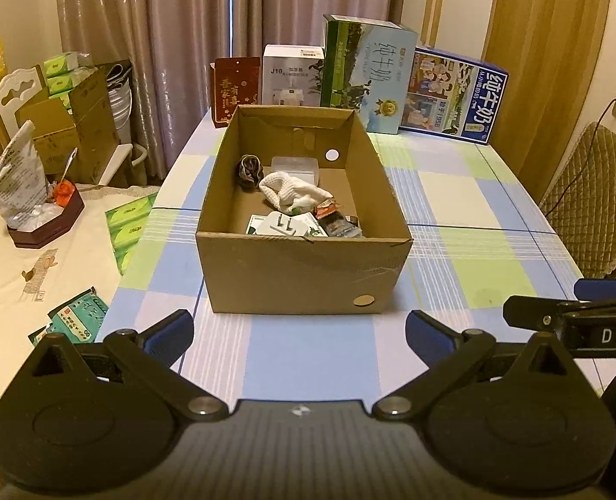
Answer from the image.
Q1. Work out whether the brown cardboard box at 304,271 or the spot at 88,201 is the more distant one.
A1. the spot at 88,201

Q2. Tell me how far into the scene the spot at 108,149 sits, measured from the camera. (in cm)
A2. 117.3 cm

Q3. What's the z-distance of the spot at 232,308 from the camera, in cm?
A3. 37.4 cm

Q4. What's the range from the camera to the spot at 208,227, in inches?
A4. 13.5 in

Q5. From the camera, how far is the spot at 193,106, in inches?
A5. 61.9 in

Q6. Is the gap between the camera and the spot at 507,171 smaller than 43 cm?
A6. nope

